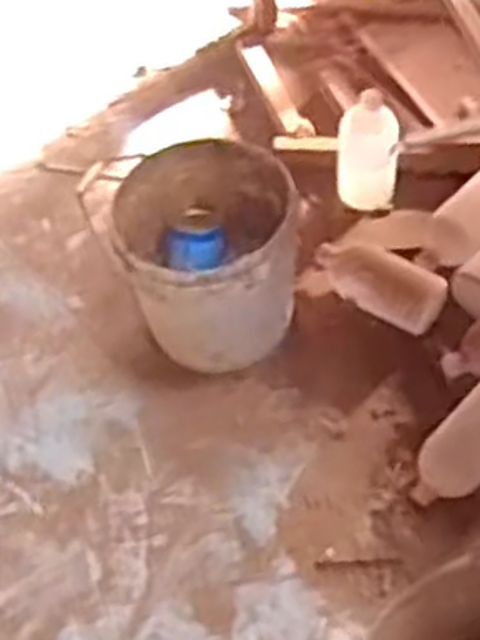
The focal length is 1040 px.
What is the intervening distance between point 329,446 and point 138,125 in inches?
27.37

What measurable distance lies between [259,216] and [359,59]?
0.537m

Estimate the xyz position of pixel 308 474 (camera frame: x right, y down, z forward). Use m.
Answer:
(0.098, 0.220, 1.482)

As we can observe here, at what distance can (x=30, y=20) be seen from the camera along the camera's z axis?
2.127m

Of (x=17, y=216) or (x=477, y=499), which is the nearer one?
(x=477, y=499)

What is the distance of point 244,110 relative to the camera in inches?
75.36

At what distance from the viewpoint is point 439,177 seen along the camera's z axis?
1816 millimetres

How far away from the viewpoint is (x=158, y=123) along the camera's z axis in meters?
1.871

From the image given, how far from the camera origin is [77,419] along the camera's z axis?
5.170ft

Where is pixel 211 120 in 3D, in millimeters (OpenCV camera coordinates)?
(-47, -353, 1885)

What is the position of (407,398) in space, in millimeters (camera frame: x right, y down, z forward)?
(246, 115, 1515)

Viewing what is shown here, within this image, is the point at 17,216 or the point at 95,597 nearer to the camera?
the point at 95,597

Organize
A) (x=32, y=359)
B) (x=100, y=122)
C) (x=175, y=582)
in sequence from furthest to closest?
(x=100, y=122) → (x=32, y=359) → (x=175, y=582)

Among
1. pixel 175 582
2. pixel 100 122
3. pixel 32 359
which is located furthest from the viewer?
pixel 100 122

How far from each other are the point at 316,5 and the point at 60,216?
0.611m

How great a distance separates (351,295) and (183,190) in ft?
0.972

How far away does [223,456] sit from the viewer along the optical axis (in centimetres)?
152.1

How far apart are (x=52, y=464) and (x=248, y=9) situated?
3.041ft

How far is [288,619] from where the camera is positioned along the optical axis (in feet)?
4.468

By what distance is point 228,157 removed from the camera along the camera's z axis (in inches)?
60.09

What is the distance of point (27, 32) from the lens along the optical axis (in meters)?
2.114

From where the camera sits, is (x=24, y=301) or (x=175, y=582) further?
(x=24, y=301)

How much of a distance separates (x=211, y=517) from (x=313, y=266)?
424 mm
